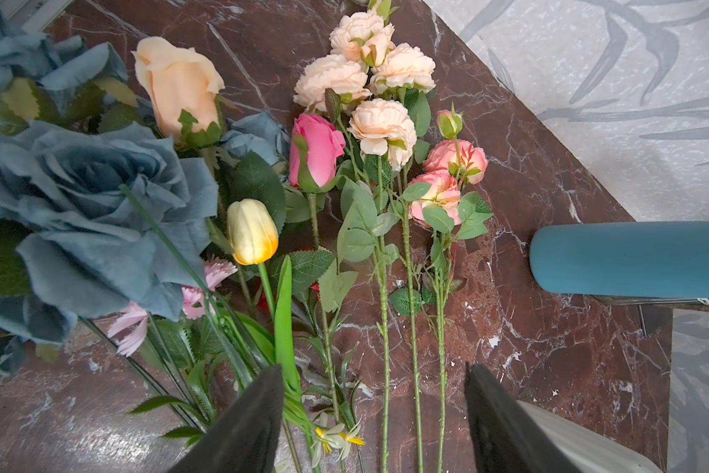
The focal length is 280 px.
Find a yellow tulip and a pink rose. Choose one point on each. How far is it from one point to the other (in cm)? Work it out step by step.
Yellow tulip: at (252, 235), depth ≈ 19.2 cm
Pink rose: at (322, 141), depth ≈ 22.2 cm
Offset across the image ≈ 8.0 cm
Depth offset = 22.2 - 19.2 = 3.0 cm
Total distance = √(offset across the image² + depth offset²) = √(8.0² + 3.0²) = 8.5 cm
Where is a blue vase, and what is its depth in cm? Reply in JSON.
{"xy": [633, 259], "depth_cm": 33.0}
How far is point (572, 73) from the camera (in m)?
0.441
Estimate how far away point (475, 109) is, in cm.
43.3
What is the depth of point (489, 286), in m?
0.404
